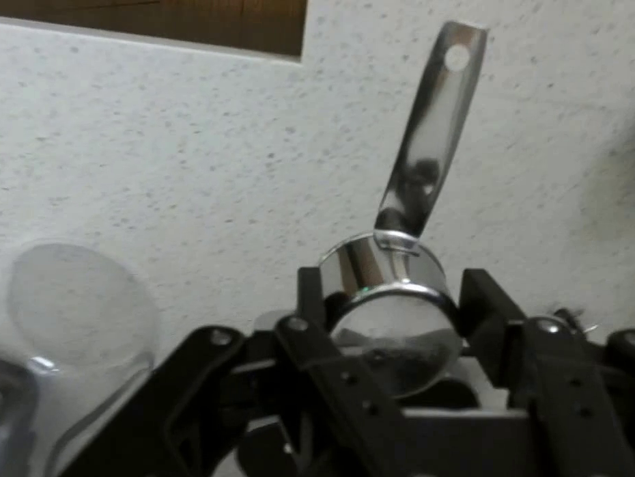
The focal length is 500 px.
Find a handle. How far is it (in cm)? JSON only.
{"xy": [452, 69], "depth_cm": 15.1}
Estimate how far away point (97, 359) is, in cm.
35.8
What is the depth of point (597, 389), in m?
0.09
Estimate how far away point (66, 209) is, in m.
0.31
